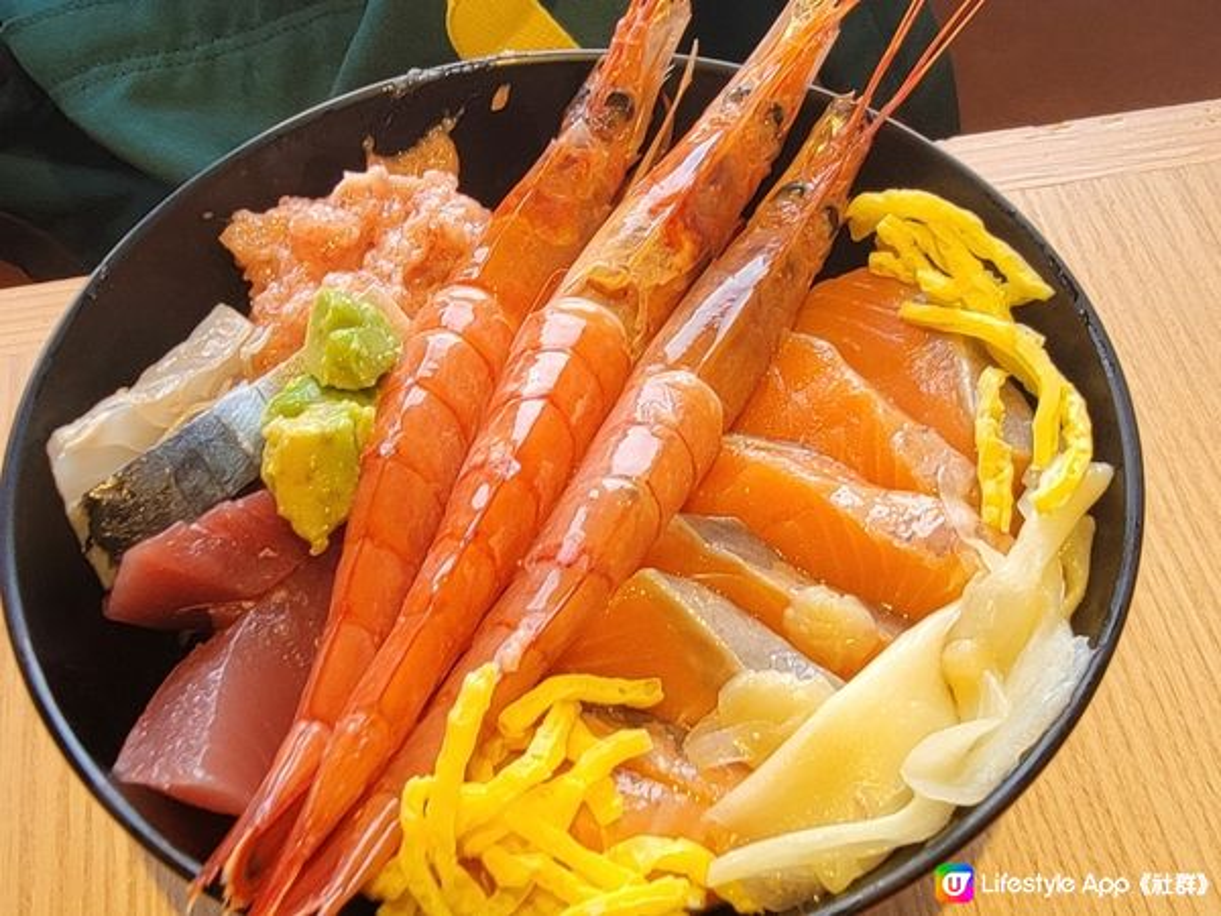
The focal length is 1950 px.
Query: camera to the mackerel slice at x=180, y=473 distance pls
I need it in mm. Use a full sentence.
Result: The mackerel slice at x=180, y=473 sits 314 millimeters from the camera.
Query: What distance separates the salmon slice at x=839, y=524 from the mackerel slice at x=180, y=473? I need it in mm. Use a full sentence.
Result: Measured in 3D, the distance from the salmon slice at x=839, y=524 to the mackerel slice at x=180, y=473 is 106 millimeters.
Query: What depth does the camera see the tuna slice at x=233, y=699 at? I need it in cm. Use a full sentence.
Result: The estimated depth of the tuna slice at x=233, y=699 from the camera is 29.4 centimeters.
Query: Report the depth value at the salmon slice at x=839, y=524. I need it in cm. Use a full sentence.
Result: The salmon slice at x=839, y=524 appears at a camera distance of 30.9 centimeters.
